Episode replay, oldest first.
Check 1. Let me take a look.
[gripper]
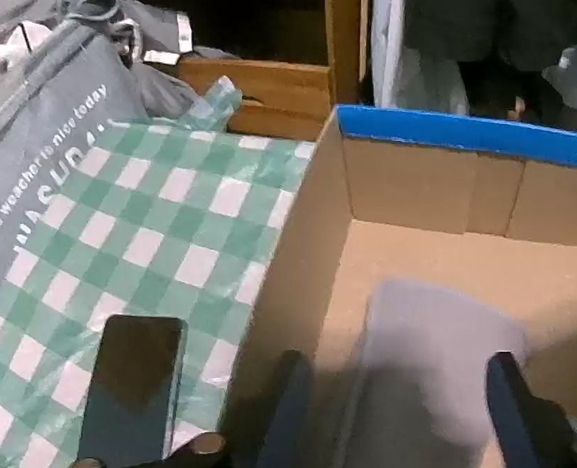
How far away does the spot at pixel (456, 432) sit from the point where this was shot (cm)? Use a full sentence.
The spot at pixel (456, 432) has a depth from the camera of 22.2 cm.
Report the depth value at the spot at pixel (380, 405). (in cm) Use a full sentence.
From where the picture was taken, the spot at pixel (380, 405) is about 23.1 cm away.
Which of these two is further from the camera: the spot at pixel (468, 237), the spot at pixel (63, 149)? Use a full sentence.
Of the spot at pixel (468, 237) and the spot at pixel (63, 149), the one with the larger depth is the spot at pixel (63, 149).
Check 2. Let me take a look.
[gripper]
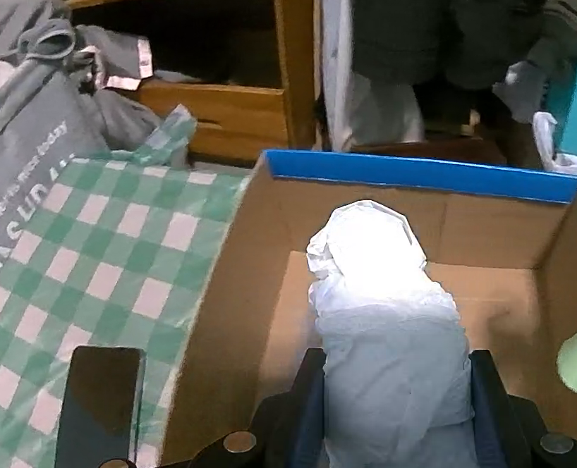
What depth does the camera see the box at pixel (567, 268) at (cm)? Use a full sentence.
The distance between the lens and the box at pixel (567, 268) is 25.3 cm.
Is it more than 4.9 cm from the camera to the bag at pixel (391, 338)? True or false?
true
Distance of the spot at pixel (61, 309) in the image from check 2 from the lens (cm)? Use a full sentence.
Along the camera's viewing axis, the spot at pixel (61, 309) in the image from check 2 is 37.7 cm out.
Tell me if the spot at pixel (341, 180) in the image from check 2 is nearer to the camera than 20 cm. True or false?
false
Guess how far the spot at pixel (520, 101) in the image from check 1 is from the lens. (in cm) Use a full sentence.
The distance from the camera to the spot at pixel (520, 101) in the image from check 1 is 77.4 cm.
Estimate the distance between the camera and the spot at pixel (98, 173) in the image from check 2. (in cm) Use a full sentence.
The camera depth at the spot at pixel (98, 173) in the image from check 2 is 46.6 cm.
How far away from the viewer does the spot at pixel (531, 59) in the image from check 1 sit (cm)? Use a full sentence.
The range from the camera to the spot at pixel (531, 59) in the image from check 1 is 47.7 cm.
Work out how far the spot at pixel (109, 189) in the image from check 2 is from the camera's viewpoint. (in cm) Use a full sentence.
The picture puts the spot at pixel (109, 189) in the image from check 2 at a depth of 45.2 cm.
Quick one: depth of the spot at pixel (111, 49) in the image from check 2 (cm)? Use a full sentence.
In camera coordinates, the spot at pixel (111, 49) in the image from check 2 has a depth of 82.6 cm.
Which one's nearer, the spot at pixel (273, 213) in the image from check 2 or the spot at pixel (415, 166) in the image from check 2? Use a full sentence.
Comparing the spot at pixel (273, 213) in the image from check 2 and the spot at pixel (415, 166) in the image from check 2, the smaller distance from the camera belongs to the spot at pixel (415, 166) in the image from check 2.
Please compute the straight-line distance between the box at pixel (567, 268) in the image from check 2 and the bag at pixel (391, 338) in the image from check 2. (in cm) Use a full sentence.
The distance of the box at pixel (567, 268) in the image from check 2 from the bag at pixel (391, 338) in the image from check 2 is about 22.5 cm.
